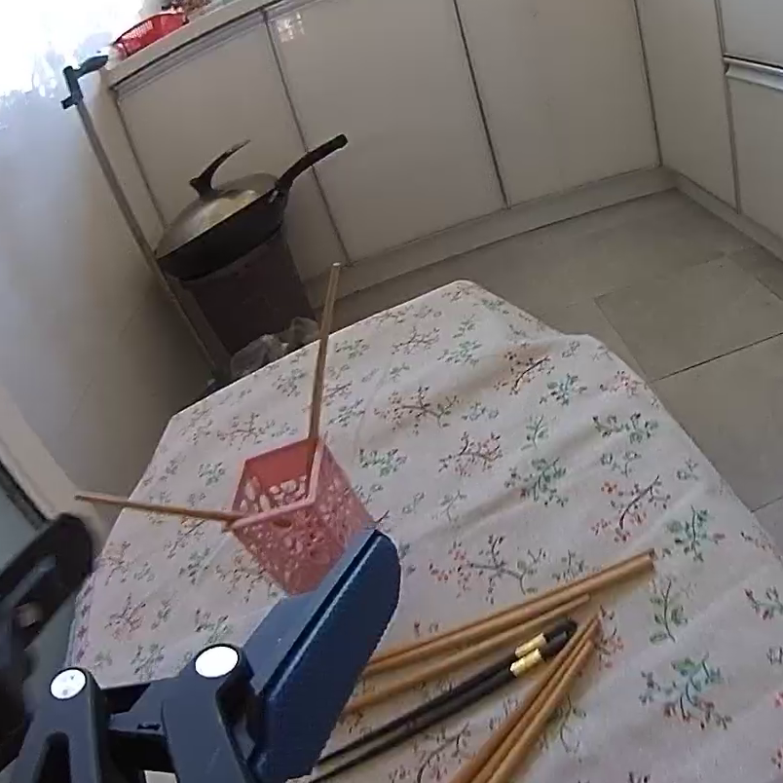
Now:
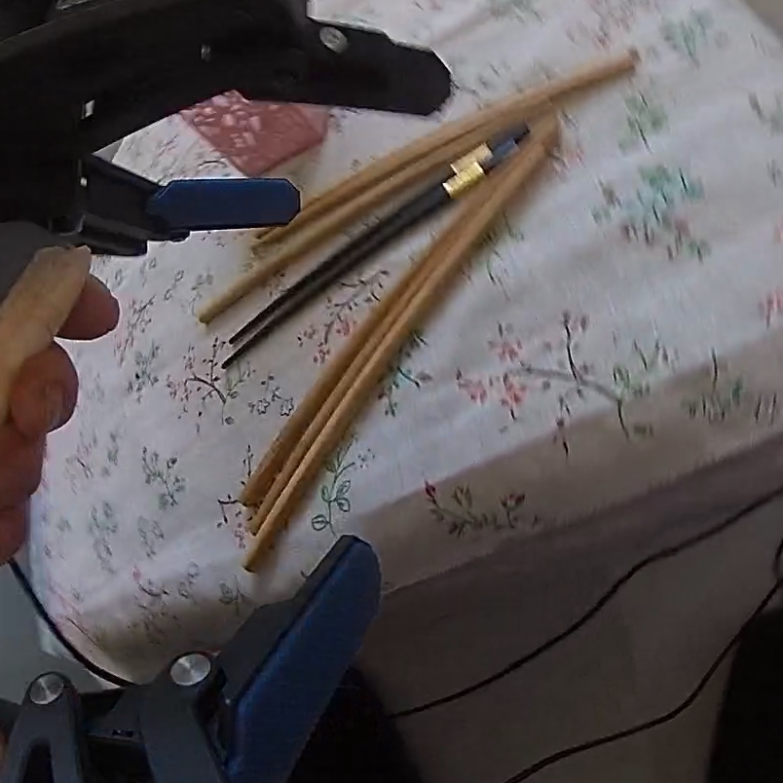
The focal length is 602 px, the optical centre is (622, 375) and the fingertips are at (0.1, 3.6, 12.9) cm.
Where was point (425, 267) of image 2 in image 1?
[508, 736]
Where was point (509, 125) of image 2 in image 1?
[558, 618]
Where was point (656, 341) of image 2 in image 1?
out of view
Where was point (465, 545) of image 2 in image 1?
out of view
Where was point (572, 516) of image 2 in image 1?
out of view
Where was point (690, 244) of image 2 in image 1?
[717, 717]
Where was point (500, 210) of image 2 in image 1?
[564, 694]
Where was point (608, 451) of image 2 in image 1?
out of view
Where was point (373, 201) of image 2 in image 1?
[444, 668]
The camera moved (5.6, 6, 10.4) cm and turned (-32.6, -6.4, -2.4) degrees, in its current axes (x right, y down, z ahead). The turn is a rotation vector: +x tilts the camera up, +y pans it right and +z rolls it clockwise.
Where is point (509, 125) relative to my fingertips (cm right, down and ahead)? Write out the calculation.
In image 1: (558, 618)
Lens distortion: too large to triangulate
Estimated depth ~ 28.3 cm
Right of the camera ~ -5.7 cm
Down from the camera ~ -12.7 cm
From the fingertips = (right, down, depth) - fingertips = (-5.7, -12.7, 28.3) - (0.1, 3.6, 12.9) = (-5.8, -16.3, 15.4) cm
Is that point where the fingertips would close? no
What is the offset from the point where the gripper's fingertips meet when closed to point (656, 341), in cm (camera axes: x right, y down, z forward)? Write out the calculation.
In image 1: out of view, so can't triangulate
Estimated depth ~ 22.0 cm
Right of the camera = (x - centre x) * depth / focal length = (656 - 622) * 22.0 / 602 = 1.2 cm
Down from the camera = (y - centre y) * depth / focal length = (341 - 375) * 22.0 / 602 = -1.2 cm
From the fingertips = (right, down, depth) - fingertips = (1.2, -1.2, 22.0) - (0.1, 3.6, 12.9) = (1.1, -4.8, 9.1) cm
Is that point where the fingertips would close? no
